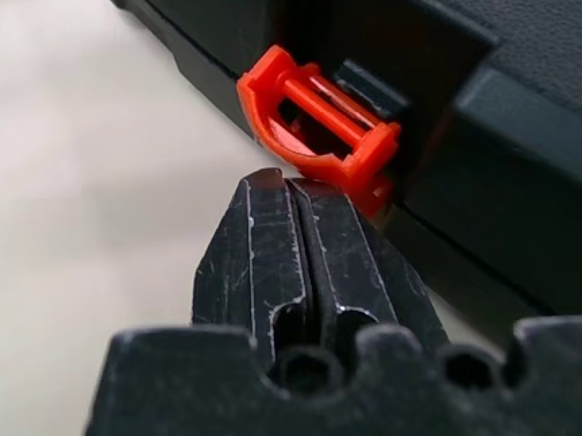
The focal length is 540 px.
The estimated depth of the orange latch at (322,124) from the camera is 105 millimeters.
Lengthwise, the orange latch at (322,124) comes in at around 35 millimeters.
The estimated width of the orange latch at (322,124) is 17 millimeters.
